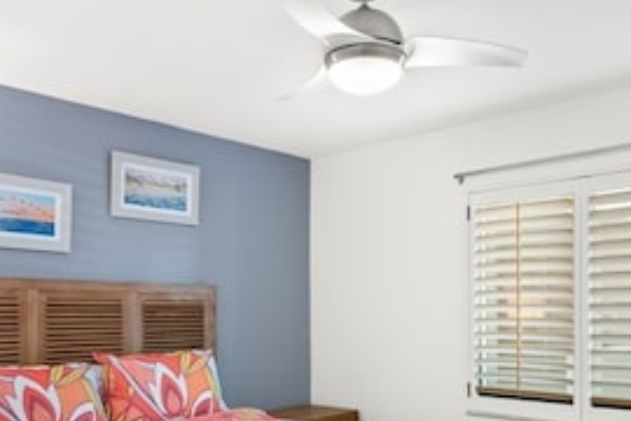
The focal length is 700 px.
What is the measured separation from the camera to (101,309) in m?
3.68

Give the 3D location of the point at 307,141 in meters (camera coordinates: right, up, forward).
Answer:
(-0.04, 0.41, 4.50)

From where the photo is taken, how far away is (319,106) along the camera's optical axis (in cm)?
380

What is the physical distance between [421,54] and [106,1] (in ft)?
3.72

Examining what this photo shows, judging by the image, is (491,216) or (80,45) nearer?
(80,45)

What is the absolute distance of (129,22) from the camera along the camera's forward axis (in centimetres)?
281

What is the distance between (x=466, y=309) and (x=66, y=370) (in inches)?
85.1

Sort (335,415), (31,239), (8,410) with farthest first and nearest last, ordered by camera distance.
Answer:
(335,415) → (31,239) → (8,410)

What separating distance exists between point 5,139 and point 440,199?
7.67 feet

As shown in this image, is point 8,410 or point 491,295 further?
point 491,295

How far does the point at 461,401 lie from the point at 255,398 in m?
1.34

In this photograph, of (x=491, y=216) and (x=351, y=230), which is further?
(x=351, y=230)

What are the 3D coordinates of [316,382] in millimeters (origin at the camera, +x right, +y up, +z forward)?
(11, -1198, 4717)

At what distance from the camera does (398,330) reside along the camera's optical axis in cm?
427

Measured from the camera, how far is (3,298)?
3.33 meters

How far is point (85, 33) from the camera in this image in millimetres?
2919

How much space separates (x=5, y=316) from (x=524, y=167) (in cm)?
273

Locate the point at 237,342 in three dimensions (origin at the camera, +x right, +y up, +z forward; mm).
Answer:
(-493, -848, 4369)

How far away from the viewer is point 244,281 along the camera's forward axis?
447cm

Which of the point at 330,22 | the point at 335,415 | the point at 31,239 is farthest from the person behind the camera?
the point at 335,415

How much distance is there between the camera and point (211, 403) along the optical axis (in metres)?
3.49

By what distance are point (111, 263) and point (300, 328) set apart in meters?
1.46

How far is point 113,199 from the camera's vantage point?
386 cm
